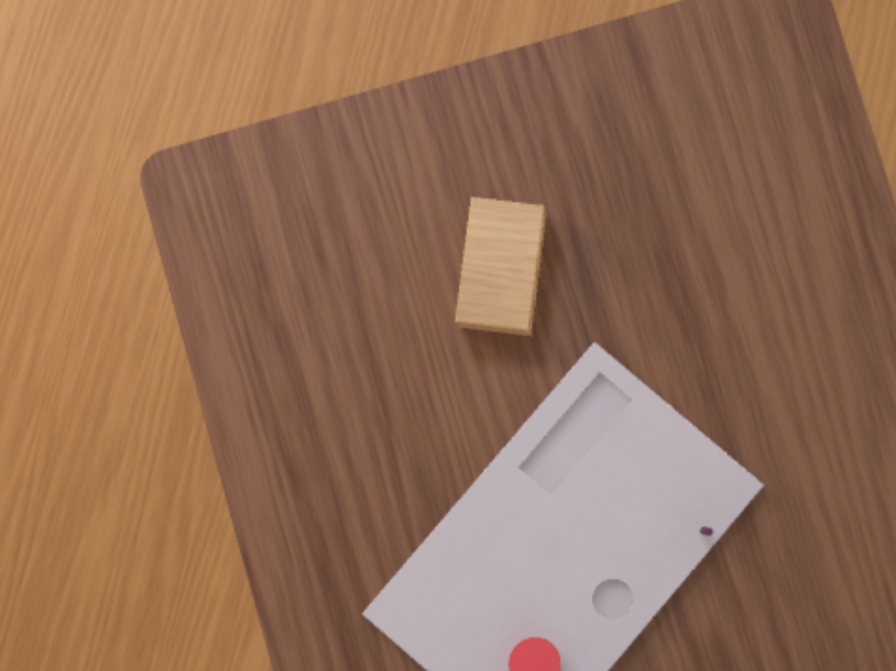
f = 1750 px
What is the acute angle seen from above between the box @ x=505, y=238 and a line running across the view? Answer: 83 degrees.
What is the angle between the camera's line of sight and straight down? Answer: 8 degrees.
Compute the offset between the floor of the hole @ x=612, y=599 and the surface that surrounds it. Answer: 0.5 centimeters.
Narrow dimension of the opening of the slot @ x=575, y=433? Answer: 2.3 centimeters.
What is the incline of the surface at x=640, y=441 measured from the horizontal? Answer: 0 degrees.
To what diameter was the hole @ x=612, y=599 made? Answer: 2.2 centimeters.
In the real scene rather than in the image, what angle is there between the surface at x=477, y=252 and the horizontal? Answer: 0 degrees.
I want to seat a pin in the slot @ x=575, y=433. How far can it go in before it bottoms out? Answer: 0.5 centimeters.
